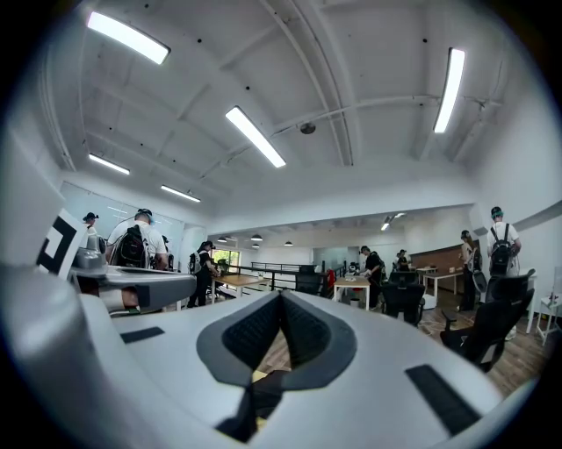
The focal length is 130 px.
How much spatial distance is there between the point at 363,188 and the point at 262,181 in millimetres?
3023

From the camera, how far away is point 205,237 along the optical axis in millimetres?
5134

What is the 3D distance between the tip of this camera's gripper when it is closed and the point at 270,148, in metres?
2.136

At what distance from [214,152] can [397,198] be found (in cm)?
445.9

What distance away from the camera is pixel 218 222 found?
501.4 cm

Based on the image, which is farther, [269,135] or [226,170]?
[226,170]

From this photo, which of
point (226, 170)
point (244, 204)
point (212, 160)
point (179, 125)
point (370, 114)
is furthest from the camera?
point (244, 204)

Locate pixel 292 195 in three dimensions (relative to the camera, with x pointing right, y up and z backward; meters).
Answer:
(0.271, 0.829, -3.559)

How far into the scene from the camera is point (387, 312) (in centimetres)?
131.2

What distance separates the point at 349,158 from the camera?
2702mm

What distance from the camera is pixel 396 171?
232.7 cm

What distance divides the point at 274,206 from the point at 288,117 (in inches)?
89.70

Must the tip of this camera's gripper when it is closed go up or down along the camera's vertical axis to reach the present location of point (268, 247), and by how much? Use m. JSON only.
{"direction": "down", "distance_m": 1.009}

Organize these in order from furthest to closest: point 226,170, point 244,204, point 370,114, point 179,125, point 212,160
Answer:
point 244,204 > point 226,170 > point 212,160 > point 179,125 > point 370,114

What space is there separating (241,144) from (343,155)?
7.854 feet

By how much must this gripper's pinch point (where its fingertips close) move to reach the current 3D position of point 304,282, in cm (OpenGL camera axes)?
(44.6, -113.6, -247.2)

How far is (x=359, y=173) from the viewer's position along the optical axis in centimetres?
277.4

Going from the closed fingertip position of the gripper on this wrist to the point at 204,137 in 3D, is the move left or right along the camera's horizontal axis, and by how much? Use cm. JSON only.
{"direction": "left", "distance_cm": 183.1}

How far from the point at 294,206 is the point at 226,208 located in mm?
2902

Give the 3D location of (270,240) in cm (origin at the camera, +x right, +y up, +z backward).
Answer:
(-60.6, -72.7, -613.0)

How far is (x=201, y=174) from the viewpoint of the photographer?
3.794 metres

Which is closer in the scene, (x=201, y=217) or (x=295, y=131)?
(x=295, y=131)

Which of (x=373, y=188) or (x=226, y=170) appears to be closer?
(x=373, y=188)

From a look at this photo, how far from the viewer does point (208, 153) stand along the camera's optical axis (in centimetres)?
298.7

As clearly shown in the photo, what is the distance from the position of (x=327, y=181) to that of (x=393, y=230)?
4671 millimetres

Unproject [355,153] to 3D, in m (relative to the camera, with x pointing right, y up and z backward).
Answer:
(1.634, 1.640, -2.555)

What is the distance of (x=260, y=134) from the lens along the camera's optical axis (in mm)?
1595
